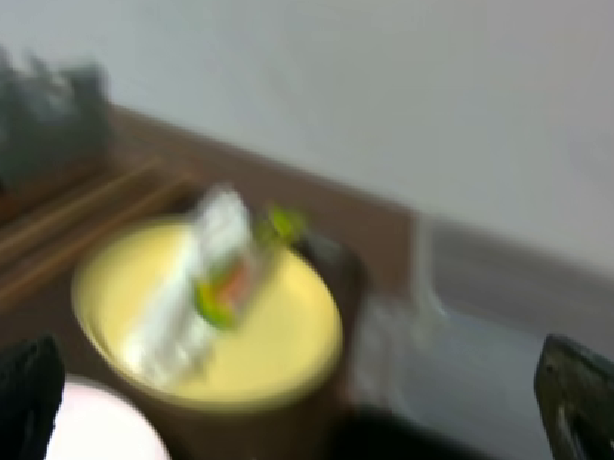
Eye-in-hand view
Input: How far forward is the yellow plate at pixel x=272, y=358, measured from the fingertips along where the gripper points in millimeters? No need to be exact. Number only.
Output: 184
Input: Tell me which way, left or right, the TCP should go for the yellow plate at pixel x=272, y=358.
Output: left
